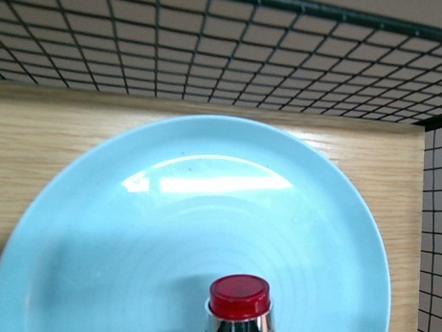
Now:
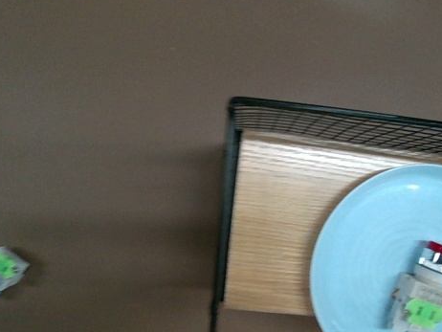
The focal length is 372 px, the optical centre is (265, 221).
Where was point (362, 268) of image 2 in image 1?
[116, 318]
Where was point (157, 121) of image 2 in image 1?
out of view
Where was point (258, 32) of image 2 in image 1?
out of view
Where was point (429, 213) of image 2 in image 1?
[230, 205]
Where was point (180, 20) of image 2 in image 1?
out of view
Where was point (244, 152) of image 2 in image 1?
out of view
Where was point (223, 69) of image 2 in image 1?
out of view
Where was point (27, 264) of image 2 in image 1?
out of view
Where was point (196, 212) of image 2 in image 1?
out of view
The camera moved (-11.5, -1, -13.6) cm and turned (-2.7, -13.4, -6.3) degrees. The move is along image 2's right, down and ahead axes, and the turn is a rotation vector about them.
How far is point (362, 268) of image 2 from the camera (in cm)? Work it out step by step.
Same point in image 1: (116, 318)
Lens distortion: small
With the camera's turn undone = (116, 318) rotated by (2.7, 13.4, 6.3) degrees = (203, 283)
Parallax in x = 203 − 362 = -159 px
Pixels from centre = 203 − 265 = -62 px
Depth = (focal length × move right − pixels from centre × move ahead) / parallax = (372 × (-11.5) − (-62) × (-13.6)) / (-159) = (-4278 − 843.2) / (-159) = -5121.2 / (-159) = 32.2 cm
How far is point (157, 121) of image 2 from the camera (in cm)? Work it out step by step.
Same point in image 1: out of view, so can't triangulate
Estimated depth ≈ 45.0 cm
